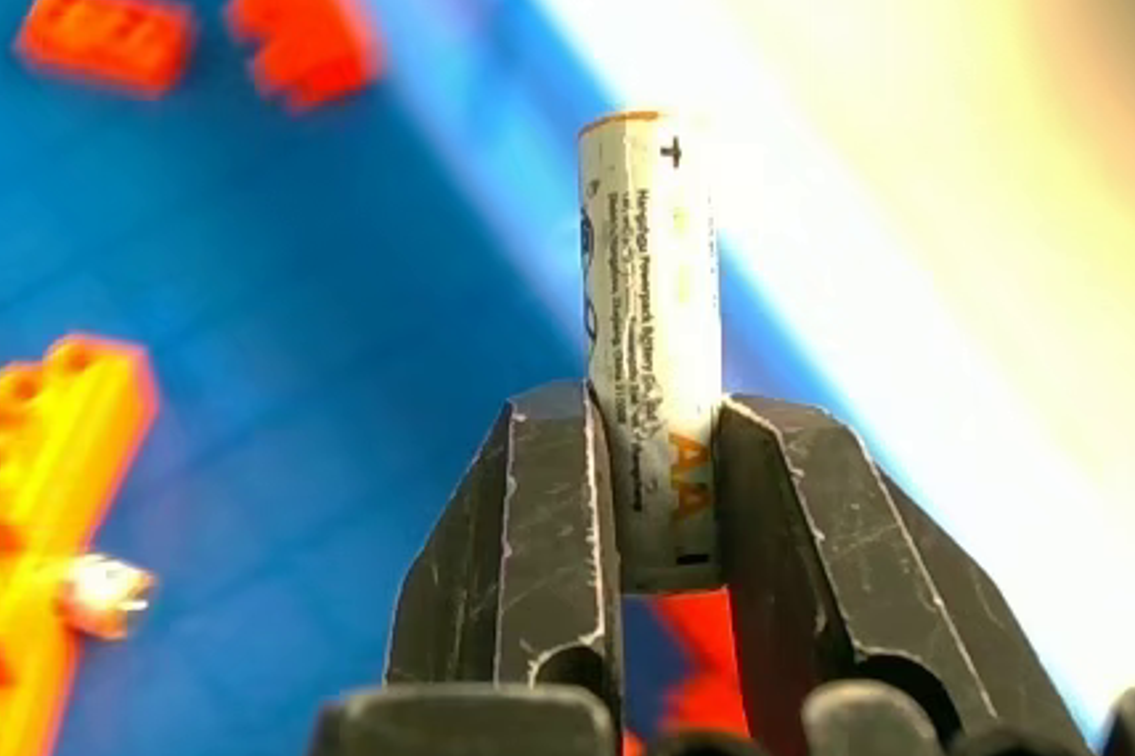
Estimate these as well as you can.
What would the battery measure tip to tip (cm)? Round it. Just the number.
5
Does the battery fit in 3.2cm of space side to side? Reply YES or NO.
YES
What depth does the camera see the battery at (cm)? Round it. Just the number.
10
